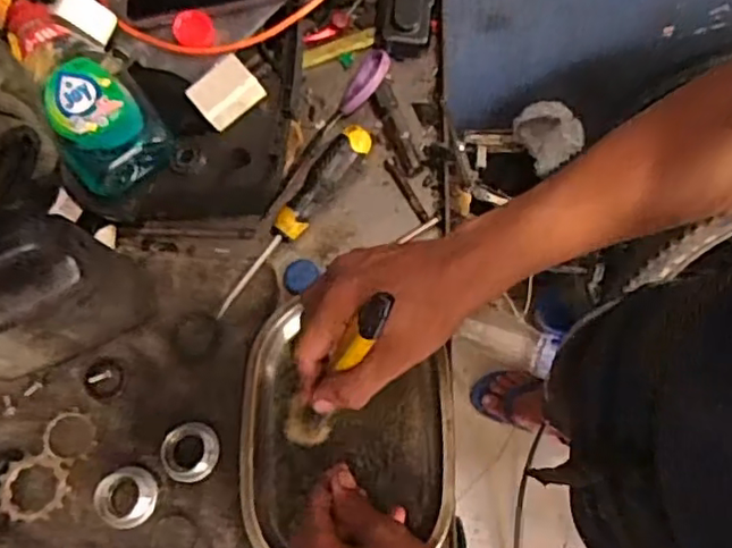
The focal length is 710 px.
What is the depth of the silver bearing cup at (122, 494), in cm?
52.2
